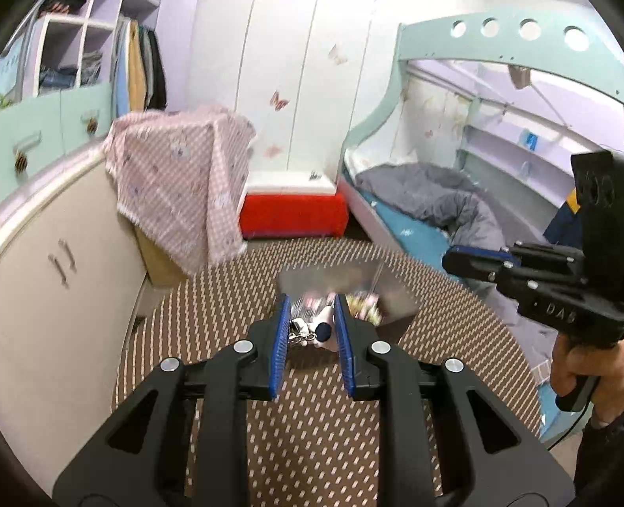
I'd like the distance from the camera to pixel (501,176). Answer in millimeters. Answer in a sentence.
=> Relative to the camera, pixel (501,176) sits at a depth of 1422 millimeters.
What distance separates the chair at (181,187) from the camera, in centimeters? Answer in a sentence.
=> In camera coordinates, the chair at (181,187) has a depth of 82.8 centimeters.
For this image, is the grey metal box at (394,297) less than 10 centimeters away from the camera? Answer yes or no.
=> No
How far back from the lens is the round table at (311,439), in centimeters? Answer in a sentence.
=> The estimated depth of the round table at (311,439) from the camera is 18.1 centimeters.
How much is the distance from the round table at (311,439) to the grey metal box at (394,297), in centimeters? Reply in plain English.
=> Straight-line distance, the round table at (311,439) to the grey metal box at (394,297): 19.3 centimeters.
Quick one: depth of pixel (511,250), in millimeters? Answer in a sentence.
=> The depth of pixel (511,250) is 150 millimeters.
